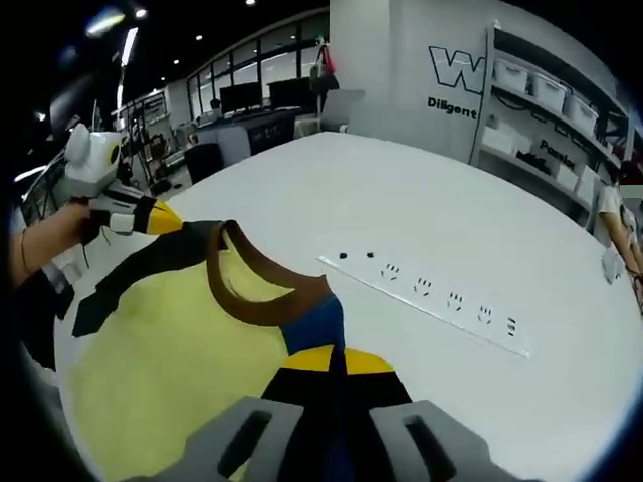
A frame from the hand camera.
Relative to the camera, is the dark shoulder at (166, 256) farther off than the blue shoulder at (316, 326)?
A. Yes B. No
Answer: A
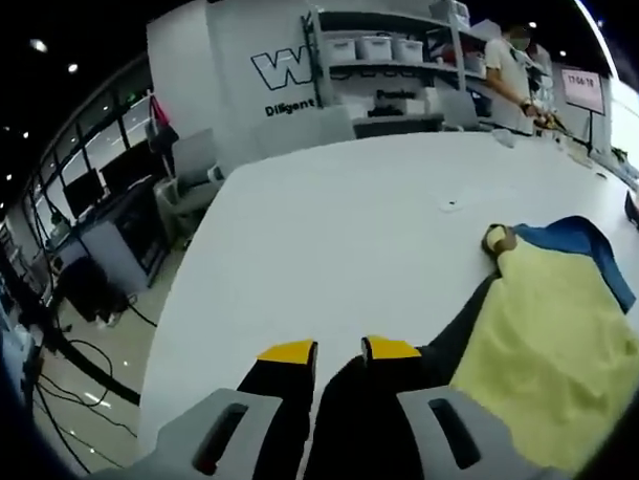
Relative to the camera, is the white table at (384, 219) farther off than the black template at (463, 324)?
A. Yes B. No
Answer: A
